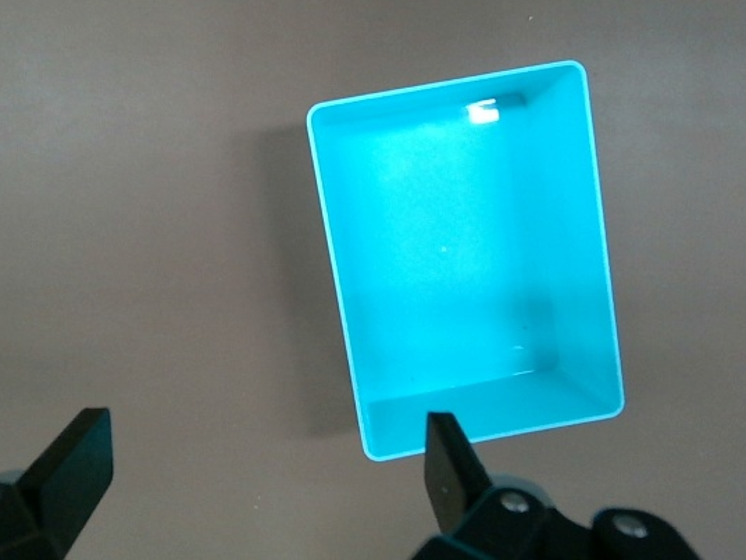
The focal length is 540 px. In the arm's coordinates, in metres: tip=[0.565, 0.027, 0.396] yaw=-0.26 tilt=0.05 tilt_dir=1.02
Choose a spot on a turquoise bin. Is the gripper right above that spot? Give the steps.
Turquoise bin: pixel (459, 241)
Spot straight below the gripper: (289, 260)
Gap right in the image ≈ 0.178 m
Gap up in the image ≈ 0.017 m
Image right, in the arm's axes = (cos(yaw), sin(yaw)) = (cos(-0.26), sin(-0.26)) = (0.966, -0.257)
Image up, in the arm's axes = (-sin(yaw), cos(yaw)) = (0.257, 0.966)
Move = gap right × image right + gap up × image up = 0.178 × (0.966, -0.257) + 0.017 × (0.257, 0.966) = (0.176, -0.029) m
Goal = tip + move = (0.565, 0.027) + (0.176, -0.029) = (0.741, -0.002) m
Distance to move = √(0.176² + (-0.029)²) = 0.178 m
Lined up (within 0.02 m)? 0.178 ≥ 0.02, so no
